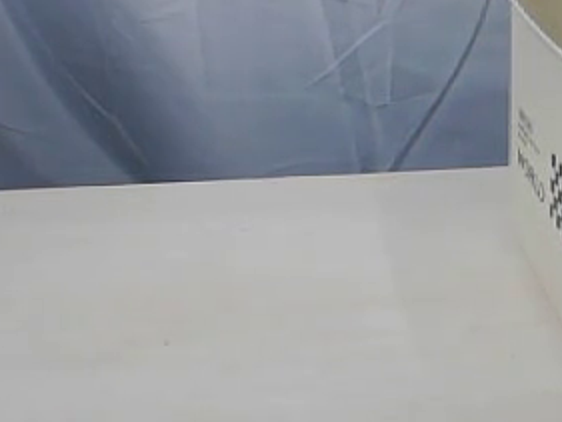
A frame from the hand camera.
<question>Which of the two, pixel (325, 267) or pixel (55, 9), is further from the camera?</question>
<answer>pixel (55, 9)</answer>
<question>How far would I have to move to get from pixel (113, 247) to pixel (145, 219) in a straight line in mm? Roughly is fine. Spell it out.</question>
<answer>forty-four millimetres</answer>
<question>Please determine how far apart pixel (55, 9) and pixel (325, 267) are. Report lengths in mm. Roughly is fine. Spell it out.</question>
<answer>four hundred millimetres</answer>
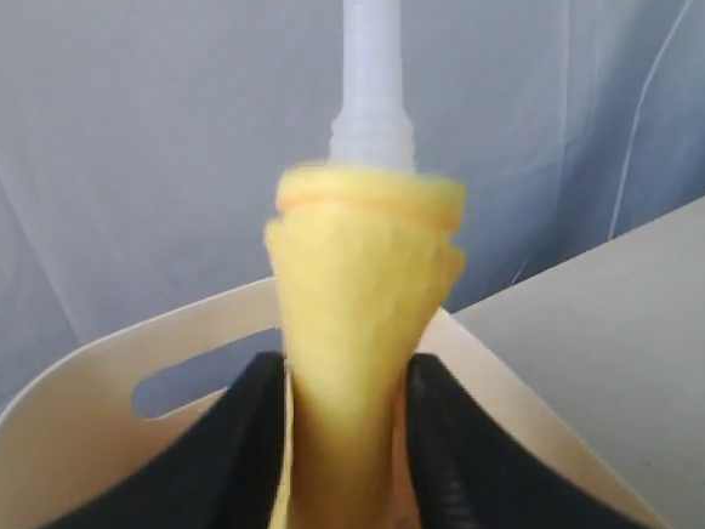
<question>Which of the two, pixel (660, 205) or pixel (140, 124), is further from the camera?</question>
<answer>pixel (660, 205)</answer>
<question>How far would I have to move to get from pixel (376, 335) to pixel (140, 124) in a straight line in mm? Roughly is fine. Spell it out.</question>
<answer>three hundred twenty millimetres</answer>
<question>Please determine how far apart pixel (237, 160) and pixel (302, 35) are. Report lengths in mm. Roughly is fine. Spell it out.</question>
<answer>ninety-eight millimetres</answer>
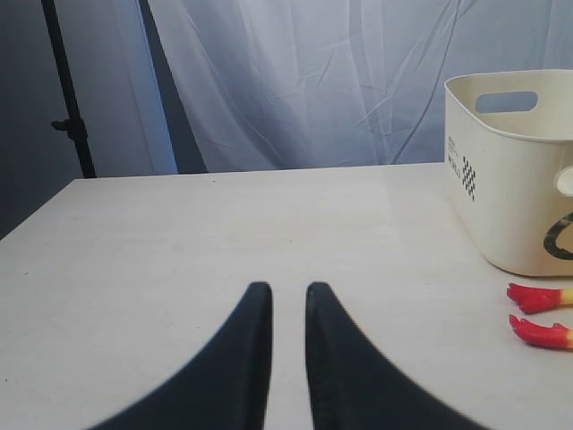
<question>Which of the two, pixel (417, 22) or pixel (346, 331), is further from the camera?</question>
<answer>pixel (417, 22)</answer>
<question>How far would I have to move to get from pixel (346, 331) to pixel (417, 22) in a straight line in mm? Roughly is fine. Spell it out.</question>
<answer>seven hundred eleven millimetres</answer>
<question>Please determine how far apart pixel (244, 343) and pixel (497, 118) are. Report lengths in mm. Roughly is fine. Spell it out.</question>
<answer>five hundred seventy-five millimetres</answer>
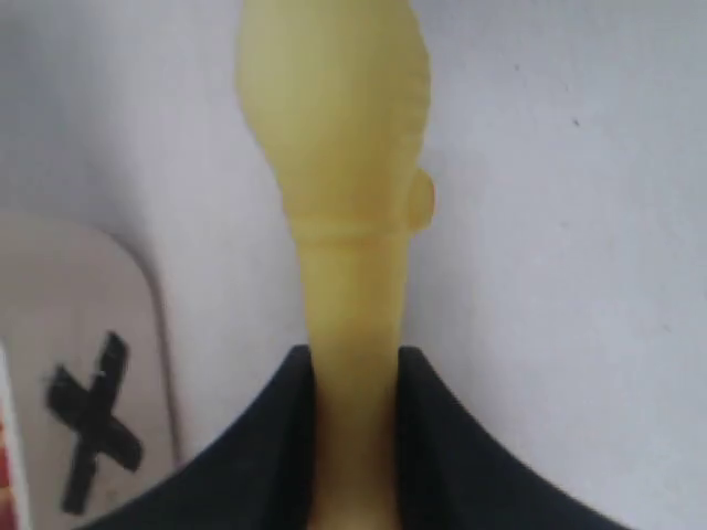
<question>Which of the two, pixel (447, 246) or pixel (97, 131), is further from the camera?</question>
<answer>pixel (97, 131)</answer>
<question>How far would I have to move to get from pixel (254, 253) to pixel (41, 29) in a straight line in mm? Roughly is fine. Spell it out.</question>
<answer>one hundred fifty-five millimetres</answer>
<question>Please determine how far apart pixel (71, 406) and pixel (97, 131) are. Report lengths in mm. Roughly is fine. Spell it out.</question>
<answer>one hundred thirty-two millimetres</answer>
